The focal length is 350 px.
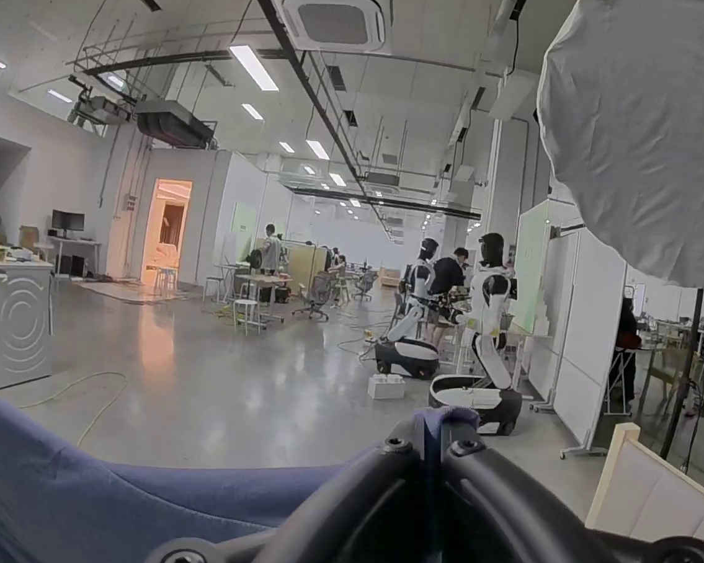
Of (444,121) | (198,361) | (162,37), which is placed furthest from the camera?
(444,121)

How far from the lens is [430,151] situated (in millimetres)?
7161

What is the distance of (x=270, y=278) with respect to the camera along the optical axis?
222.20 inches

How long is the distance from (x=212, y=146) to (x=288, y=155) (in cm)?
172.0

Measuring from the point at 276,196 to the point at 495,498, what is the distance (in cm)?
774.9

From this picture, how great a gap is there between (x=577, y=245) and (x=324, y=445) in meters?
2.73

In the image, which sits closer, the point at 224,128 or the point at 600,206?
the point at 600,206

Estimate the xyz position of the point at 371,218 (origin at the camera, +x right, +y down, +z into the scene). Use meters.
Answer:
(0.379, -1.261, 7.019)

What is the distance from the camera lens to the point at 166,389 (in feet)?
8.86

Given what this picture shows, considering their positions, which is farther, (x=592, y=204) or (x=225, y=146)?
(x=225, y=146)

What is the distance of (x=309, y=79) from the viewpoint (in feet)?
16.48

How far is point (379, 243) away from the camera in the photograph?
6.90 meters

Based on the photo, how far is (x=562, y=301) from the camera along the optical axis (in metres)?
2.97

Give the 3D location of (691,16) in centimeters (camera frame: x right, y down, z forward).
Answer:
(57.7, -50.0, 29.5)

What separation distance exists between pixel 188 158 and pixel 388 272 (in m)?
4.83

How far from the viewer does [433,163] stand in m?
7.19

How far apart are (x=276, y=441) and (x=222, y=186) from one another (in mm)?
5715

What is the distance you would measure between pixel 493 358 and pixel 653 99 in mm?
2314

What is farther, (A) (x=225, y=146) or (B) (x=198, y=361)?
(A) (x=225, y=146)

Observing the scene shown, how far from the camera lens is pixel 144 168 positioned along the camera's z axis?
6764 mm

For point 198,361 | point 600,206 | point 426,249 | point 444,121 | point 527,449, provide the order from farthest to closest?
1. point 444,121
2. point 426,249
3. point 198,361
4. point 527,449
5. point 600,206

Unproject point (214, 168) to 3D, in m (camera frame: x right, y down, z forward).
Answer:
(-2.888, -2.229, 6.723)

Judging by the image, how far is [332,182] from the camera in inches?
288.93
